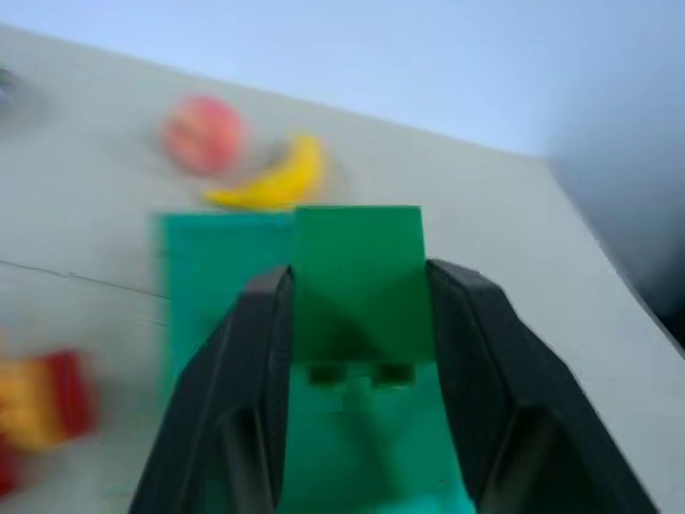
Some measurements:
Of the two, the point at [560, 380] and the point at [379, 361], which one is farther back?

the point at [379, 361]

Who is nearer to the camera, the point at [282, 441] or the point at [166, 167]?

the point at [282, 441]

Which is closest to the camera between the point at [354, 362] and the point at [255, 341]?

the point at [255, 341]

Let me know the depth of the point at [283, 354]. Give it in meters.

about 0.077 metres

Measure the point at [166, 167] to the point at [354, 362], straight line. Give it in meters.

about 0.346 metres

